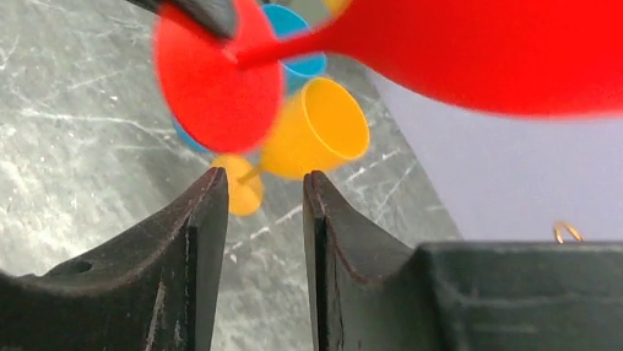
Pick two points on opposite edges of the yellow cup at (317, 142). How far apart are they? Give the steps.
Real size ≈ 9.9 cm
Endpoints: (298, 179), (345, 89)
Size in the image = √((345 - 298)² + (179 - 89)²) = 102 px
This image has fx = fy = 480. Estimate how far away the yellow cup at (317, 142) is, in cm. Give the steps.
Depth = focal length × real size / size in the image = 480 × 9.9 / 102 = 46.6 cm
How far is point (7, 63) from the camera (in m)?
0.44
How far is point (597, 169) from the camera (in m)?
0.67
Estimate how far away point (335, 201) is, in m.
0.11
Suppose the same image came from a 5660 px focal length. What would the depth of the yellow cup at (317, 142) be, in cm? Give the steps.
Depth = focal length × real size / size in the image = 5660 × 9.9 / 102 = 549.4 cm
